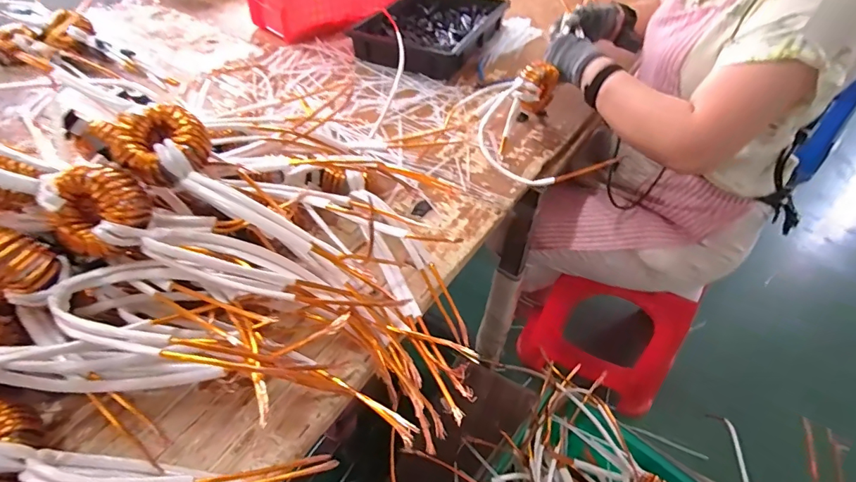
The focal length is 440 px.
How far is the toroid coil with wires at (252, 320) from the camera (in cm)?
40.1
